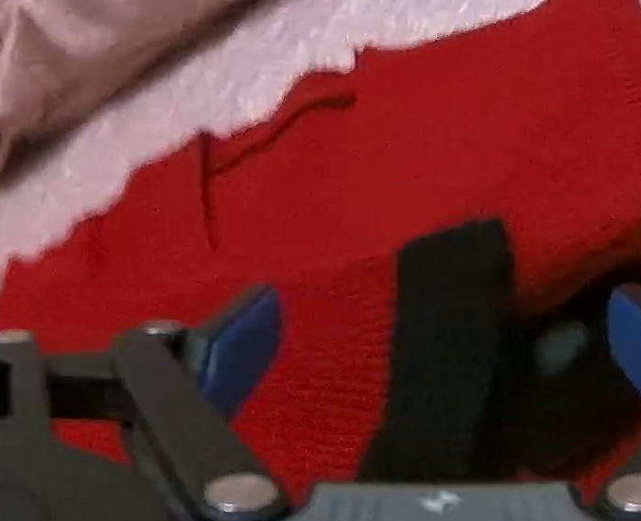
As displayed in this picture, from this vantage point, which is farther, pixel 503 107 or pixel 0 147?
pixel 0 147

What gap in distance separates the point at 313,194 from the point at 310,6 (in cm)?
25.1

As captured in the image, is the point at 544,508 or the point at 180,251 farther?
the point at 180,251

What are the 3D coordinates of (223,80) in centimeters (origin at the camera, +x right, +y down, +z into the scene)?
(-7.9, -14.0, 52.6)

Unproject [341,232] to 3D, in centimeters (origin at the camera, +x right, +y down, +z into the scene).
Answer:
(0.9, -1.2, 28.8)

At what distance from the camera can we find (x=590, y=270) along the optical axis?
0.186 metres

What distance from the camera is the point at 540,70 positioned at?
0.864 ft

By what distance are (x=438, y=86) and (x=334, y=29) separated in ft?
0.557

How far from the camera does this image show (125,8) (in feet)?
1.896

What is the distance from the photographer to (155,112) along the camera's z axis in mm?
574

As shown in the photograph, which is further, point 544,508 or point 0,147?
point 0,147

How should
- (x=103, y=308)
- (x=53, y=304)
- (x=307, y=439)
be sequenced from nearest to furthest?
(x=307, y=439) < (x=103, y=308) < (x=53, y=304)

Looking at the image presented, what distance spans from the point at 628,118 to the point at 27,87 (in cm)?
60.2

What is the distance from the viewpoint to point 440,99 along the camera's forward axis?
1.019 feet

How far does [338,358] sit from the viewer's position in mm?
223

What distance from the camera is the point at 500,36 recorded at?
311 millimetres

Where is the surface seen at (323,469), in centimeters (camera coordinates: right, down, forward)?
(-0.1, 6.5, 20.4)

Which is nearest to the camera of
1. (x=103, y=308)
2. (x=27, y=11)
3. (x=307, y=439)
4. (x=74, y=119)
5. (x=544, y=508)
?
(x=544, y=508)

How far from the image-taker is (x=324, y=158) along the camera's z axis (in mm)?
353

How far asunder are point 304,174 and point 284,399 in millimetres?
156

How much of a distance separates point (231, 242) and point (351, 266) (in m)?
0.123

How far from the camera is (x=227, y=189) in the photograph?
1.306 feet

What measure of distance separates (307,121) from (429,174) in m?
0.131
